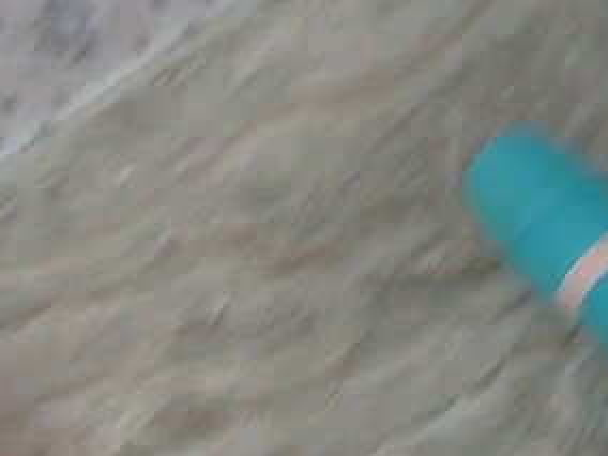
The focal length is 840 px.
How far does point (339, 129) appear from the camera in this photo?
406mm

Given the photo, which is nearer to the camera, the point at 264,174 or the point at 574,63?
the point at 574,63

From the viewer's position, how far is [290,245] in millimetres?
380

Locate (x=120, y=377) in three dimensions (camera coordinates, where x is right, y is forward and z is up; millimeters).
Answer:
(-83, 382, -68)

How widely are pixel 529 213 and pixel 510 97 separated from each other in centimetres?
10.1

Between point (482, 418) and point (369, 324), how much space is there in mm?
63

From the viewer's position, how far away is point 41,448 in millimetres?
382

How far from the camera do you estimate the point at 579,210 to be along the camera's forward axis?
0.905 ft

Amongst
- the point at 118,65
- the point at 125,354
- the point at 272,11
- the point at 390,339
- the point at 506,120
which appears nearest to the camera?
the point at 390,339

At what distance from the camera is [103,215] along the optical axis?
17.71 inches

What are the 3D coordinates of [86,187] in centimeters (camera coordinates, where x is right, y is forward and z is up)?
(-12.1, 46.9, 2.3)

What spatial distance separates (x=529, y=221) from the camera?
0.933 feet

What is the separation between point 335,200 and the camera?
382mm

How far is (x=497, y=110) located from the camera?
14.46 inches

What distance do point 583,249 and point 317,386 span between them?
0.120 metres

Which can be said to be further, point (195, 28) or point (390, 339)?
point (195, 28)

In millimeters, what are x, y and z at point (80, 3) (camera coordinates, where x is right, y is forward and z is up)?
(-132, 494, 133)

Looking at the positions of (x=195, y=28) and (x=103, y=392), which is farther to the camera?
(x=195, y=28)

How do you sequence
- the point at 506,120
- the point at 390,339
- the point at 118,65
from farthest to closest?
1. the point at 118,65
2. the point at 506,120
3. the point at 390,339

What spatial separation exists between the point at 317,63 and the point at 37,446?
232mm

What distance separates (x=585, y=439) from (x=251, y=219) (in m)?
0.186

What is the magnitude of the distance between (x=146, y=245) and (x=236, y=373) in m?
0.099

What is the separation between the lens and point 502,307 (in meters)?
0.316
